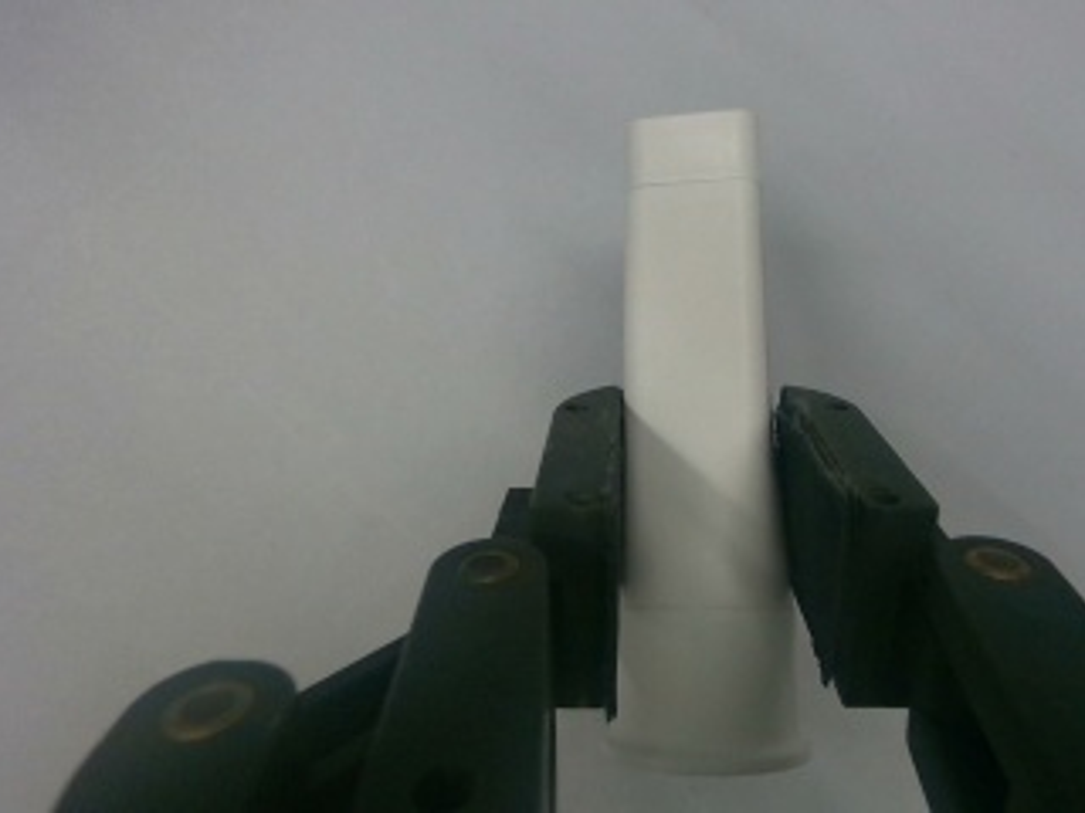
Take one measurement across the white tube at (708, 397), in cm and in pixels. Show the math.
Physical span ≈ 7.9 cm
Endpoints: (708, 113), (708, 770)
Apparent span = 770 - 113 = 657 px
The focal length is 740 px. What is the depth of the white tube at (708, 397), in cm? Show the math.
Depth = focal length × physical span / apparent span = 740 × 7.9 / 657 = 8.9 cm
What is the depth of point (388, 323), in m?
0.14
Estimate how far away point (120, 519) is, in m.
0.14
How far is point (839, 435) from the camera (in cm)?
7.8
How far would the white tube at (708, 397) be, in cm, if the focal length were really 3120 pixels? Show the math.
Depth = focal length × physical span / apparent span = 3120 × 7.9 / 657 = 37.5 cm
